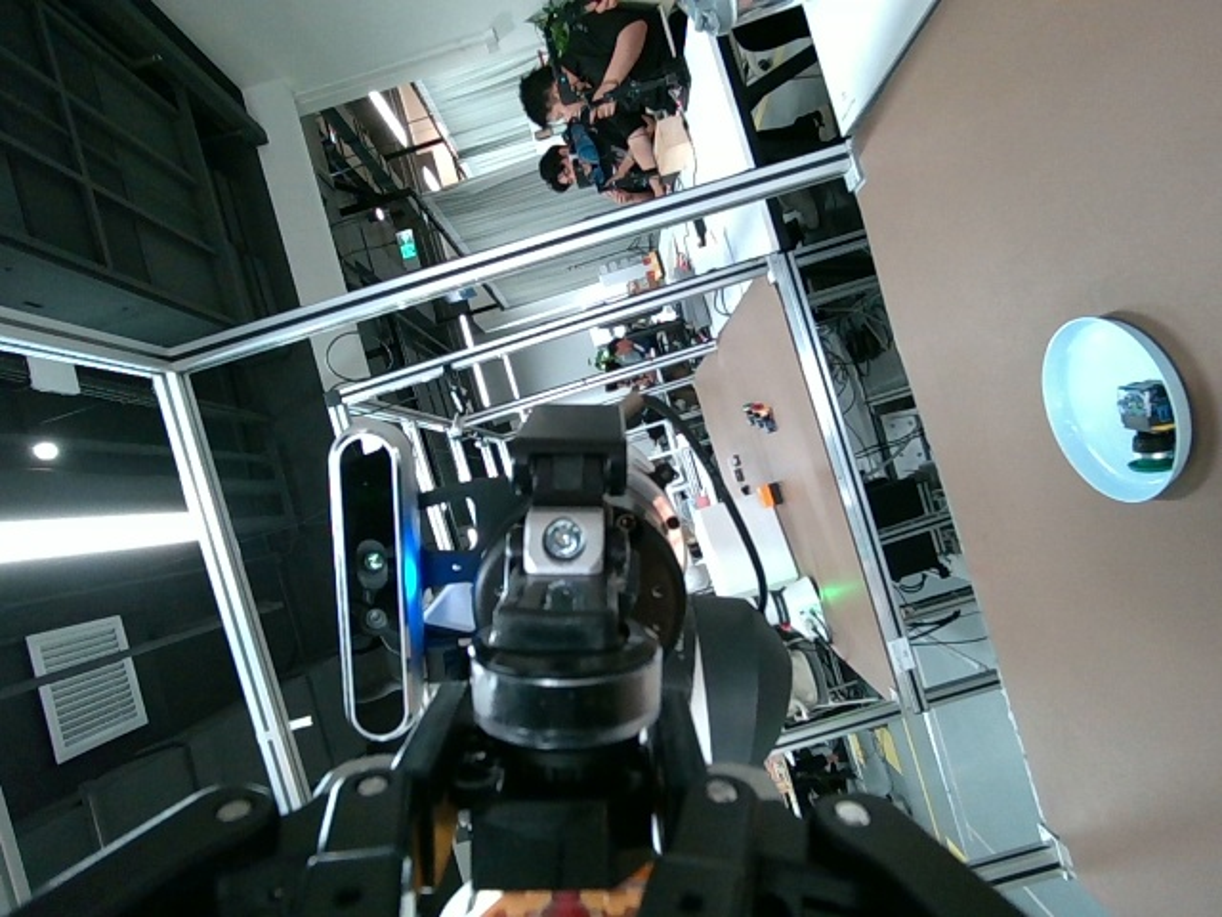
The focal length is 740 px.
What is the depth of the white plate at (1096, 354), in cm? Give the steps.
Physical size ≈ 17.9 cm
Edges: (1074, 321), (1159, 492)
Size in the image = √((1159 − 1074)² + (492 − 321)²) = 191 px
Distance from the camera = focal length × physical size / size in the image = 740 × 17.9 / 191 = 69.4 cm
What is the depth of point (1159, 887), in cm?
89.4
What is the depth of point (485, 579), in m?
0.258
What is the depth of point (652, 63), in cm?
253.3
